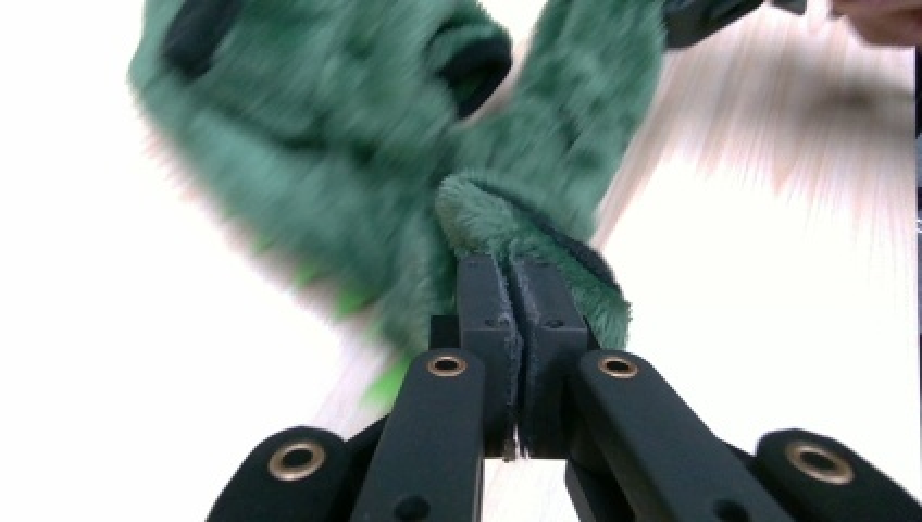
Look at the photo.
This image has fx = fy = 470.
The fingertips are 60 mm off the table.
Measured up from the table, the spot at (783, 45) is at 0 mm.
